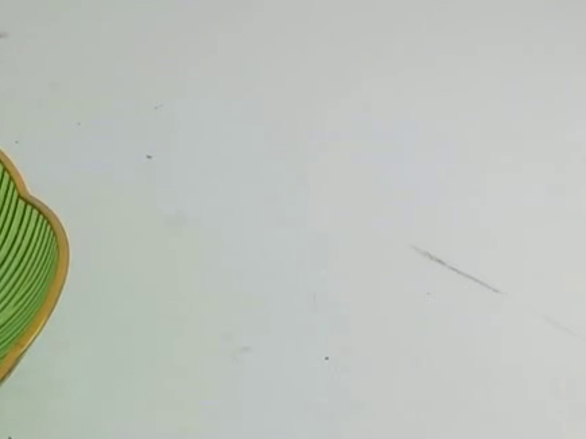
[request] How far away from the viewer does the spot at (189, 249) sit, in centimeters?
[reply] 46 cm
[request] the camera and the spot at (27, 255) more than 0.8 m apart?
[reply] Nope
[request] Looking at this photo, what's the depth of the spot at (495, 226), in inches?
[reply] 20 in
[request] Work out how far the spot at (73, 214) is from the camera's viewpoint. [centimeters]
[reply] 48 cm
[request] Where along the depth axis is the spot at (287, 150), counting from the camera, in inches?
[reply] 21 in
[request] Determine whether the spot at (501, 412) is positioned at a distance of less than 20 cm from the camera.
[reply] Nope
